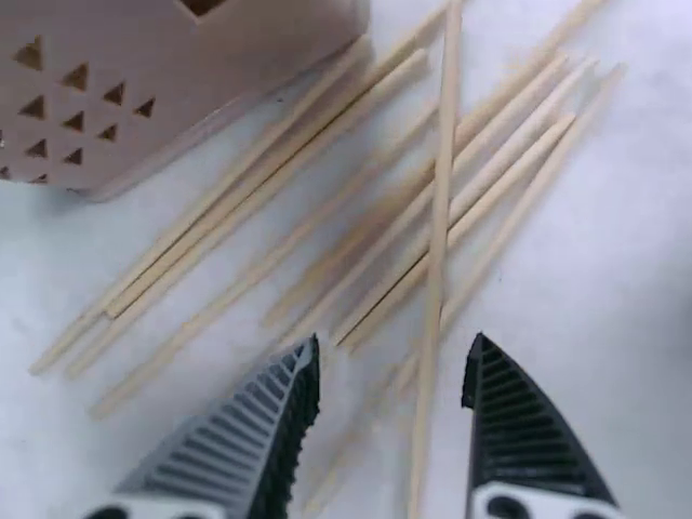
I need to know: is the basket wall near column 119, row 96 over 60 millimetres from the camera?
Answer:
yes
I need to know: is the spot at pixel column 330, row 372 over 300 millimetres from the camera?
Answer:
no
I need to know: is the spot at pixel column 84, row 355 over 100 millimetres from the camera?
Answer:
yes
I need to know: is the spot at pixel column 28, row 376 over 260 millimetres from the camera?
Answer:
no
I need to know: is the spot at pixel column 616, row 269 over 100 millimetres from the camera?
Answer:
yes
I need to know: is the spot at pixel column 360, row 358 over 300 millimetres from the camera?
Answer:
no
